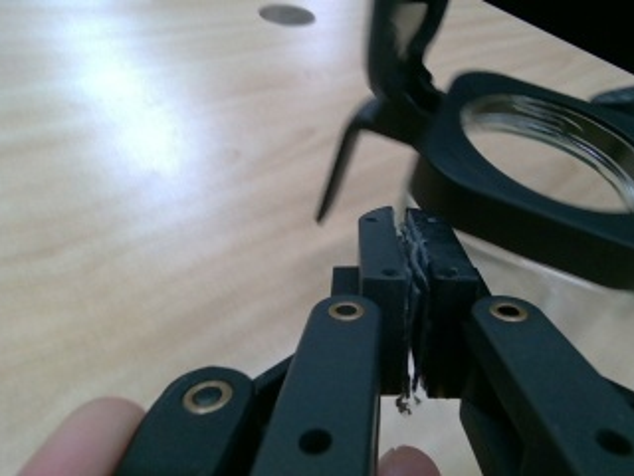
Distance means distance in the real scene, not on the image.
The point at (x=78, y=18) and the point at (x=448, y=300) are 0.36 m apart.
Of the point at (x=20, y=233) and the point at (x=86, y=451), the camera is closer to the point at (x=86, y=451).
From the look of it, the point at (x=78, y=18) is 0.33 m from the camera.
